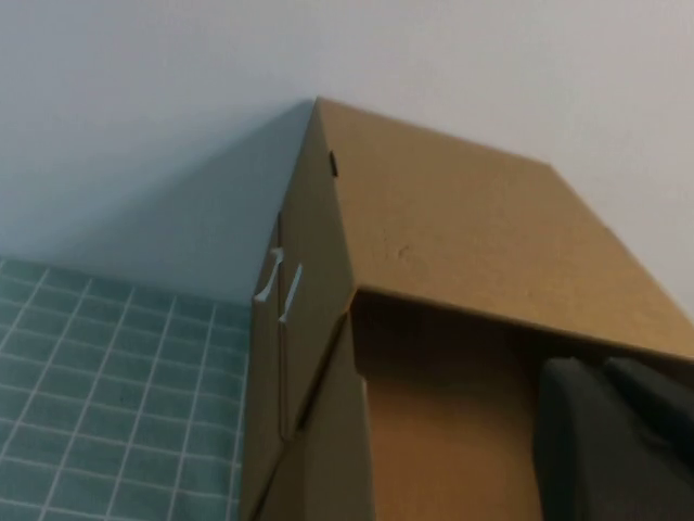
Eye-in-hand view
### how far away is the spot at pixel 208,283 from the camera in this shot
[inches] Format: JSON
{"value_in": 30.7}

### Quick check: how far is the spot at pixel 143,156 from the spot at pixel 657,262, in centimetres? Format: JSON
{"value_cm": 60.1}

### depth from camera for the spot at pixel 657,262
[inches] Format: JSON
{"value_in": 31.2}

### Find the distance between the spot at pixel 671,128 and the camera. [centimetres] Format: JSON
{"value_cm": 68.4}

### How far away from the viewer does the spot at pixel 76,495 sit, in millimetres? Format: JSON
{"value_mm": 542}

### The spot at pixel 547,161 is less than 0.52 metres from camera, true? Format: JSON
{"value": false}

